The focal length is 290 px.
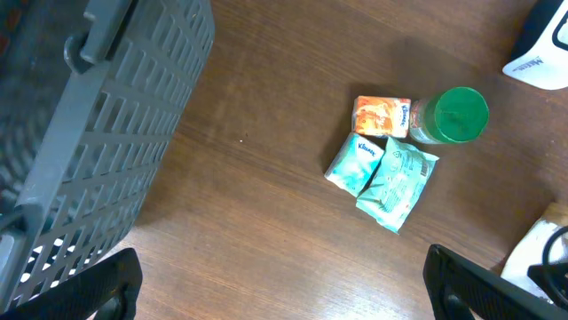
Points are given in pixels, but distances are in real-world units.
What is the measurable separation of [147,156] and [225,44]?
7.61 inches

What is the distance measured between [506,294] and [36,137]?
1.695 feet

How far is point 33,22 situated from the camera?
0.389m

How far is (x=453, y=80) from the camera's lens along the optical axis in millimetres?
422

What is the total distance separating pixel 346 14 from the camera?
415mm

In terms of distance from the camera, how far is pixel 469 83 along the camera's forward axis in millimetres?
423

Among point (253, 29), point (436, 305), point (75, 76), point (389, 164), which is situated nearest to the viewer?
point (436, 305)

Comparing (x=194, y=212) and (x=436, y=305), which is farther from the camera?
(x=194, y=212)

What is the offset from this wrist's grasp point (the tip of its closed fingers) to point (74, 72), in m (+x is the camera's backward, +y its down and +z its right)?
(-0.066, -0.084, -0.119)

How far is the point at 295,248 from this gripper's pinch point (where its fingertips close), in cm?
34.3

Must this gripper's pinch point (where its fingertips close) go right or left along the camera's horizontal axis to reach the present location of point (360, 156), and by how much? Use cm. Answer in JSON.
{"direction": "right", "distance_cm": 10.3}

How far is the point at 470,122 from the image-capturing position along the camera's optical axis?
0.336 metres

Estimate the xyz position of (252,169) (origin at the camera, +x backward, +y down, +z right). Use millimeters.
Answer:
(-419, 13, -47)

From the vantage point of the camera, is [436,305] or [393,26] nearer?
[436,305]

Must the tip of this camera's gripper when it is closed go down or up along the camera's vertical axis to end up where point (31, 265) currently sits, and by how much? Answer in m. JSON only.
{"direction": "down", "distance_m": 0.035}

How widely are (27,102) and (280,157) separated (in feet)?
1.164

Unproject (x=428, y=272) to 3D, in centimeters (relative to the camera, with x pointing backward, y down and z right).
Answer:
(-9.2, 3.6, 4.6)

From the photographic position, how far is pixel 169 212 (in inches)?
16.43

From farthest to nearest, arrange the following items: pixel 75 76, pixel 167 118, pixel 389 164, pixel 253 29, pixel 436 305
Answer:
pixel 253 29 → pixel 389 164 → pixel 167 118 → pixel 75 76 → pixel 436 305

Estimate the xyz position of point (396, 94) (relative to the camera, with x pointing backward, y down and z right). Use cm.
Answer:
(-42.1, -9.6, 16.2)

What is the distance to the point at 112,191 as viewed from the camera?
269mm

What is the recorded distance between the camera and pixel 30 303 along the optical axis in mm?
63

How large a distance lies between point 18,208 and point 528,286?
0.615 metres

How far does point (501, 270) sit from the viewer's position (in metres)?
0.434

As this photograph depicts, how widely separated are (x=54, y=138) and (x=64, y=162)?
0.015 meters

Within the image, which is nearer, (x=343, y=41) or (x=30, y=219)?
(x=30, y=219)

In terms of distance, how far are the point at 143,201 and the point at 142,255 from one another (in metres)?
0.082
